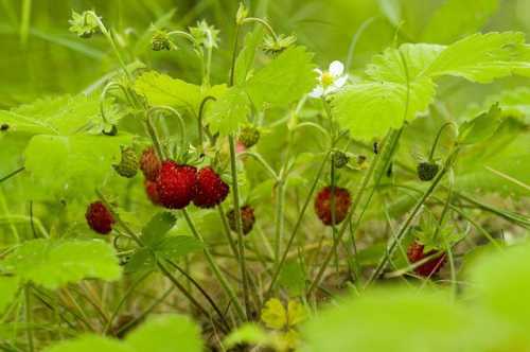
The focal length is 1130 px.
Give your best guess for how wide the red strawberry at column 176, row 185 is. No need to be exact. -> Close to 1 cm.
Judging from the image, how far is the red strawberry at column 176, row 185 from the trifoliate leaf at column 381, row 106? No need to be exact. -> Just about 6 cm.
